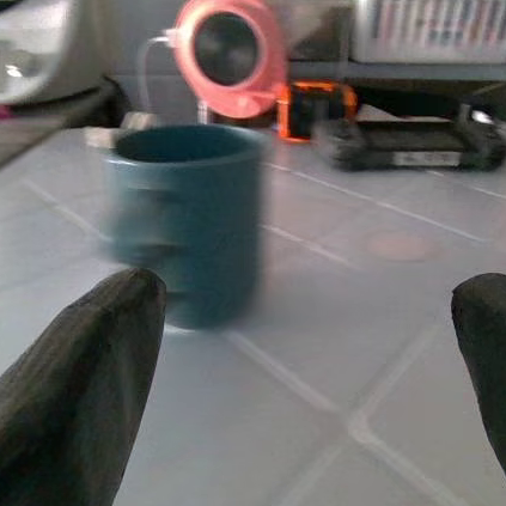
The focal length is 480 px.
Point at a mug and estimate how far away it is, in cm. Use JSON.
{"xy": [184, 181], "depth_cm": 20.1}
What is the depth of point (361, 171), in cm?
49.3
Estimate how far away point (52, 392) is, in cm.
6.1
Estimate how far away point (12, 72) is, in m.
0.68
